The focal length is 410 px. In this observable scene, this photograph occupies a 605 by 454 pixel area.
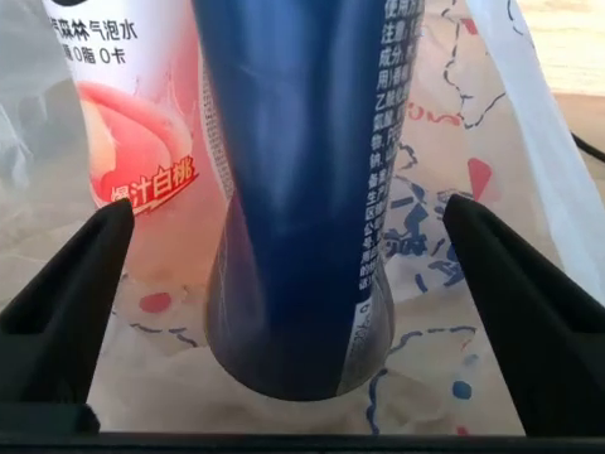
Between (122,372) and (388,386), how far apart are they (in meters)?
0.08

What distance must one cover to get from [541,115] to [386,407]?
0.11 metres

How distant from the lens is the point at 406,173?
0.23m

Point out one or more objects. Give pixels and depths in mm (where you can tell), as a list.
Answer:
- blue tube (300, 201)
- bottle (132, 126): 135 mm
- bag (440, 314): 154 mm

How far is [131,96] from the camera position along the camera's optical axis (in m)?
0.13

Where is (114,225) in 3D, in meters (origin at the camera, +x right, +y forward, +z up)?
(-0.049, 0.103, 0.001)

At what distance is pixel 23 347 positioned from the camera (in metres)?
0.07

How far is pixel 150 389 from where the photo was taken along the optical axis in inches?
4.43

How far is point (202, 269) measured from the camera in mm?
171

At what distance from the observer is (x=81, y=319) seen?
0.08 meters

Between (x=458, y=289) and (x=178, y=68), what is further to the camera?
(x=458, y=289)

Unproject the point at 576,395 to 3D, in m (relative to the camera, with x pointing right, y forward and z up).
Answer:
(0.049, 0.078, -0.030)

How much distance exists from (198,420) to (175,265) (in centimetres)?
6.9

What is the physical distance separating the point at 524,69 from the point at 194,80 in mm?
127

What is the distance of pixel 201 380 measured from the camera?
0.12m

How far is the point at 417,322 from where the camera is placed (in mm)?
152

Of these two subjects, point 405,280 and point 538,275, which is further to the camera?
point 405,280

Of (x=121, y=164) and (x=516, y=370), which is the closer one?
(x=516, y=370)
